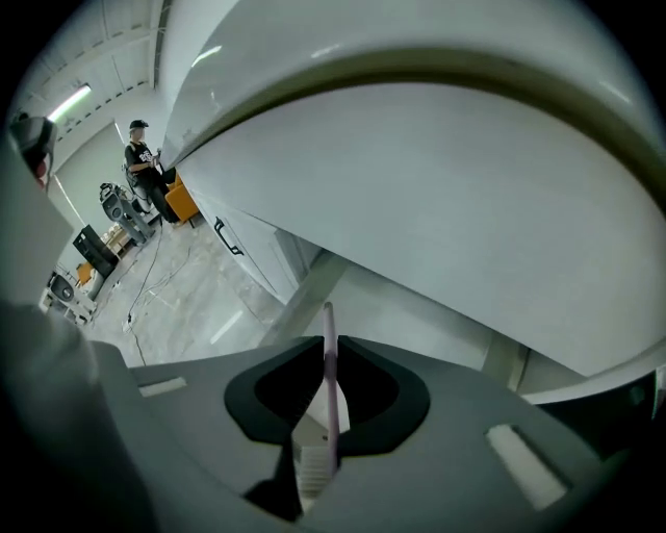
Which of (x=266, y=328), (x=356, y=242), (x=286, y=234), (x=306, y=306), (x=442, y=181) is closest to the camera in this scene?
(x=442, y=181)

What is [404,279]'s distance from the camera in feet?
0.302

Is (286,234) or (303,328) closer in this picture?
(286,234)

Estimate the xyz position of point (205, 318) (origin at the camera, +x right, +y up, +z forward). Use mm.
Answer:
(-777, -339, 757)

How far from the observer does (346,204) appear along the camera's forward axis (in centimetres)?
8.0

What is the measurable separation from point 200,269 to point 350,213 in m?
1.457

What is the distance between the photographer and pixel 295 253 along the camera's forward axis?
0.196 metres

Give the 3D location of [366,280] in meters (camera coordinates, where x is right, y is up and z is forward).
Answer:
(0.050, -0.030, 0.243)

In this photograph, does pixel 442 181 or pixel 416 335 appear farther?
pixel 416 335

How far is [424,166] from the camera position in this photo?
4.5 centimetres

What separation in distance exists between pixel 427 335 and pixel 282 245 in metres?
0.217

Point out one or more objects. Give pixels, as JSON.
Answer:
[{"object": "thin pink stick", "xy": [329, 323]}, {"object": "black handle", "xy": [222, 235]}, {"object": "far-off person", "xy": [139, 156]}, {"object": "marble floor", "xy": [177, 303]}]

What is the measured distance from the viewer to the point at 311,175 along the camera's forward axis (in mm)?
79

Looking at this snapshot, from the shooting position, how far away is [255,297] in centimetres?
82.8

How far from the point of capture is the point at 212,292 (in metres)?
0.880

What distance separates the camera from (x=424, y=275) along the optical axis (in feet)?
0.262

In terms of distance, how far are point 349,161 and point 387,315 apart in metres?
0.199

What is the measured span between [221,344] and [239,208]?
830 mm
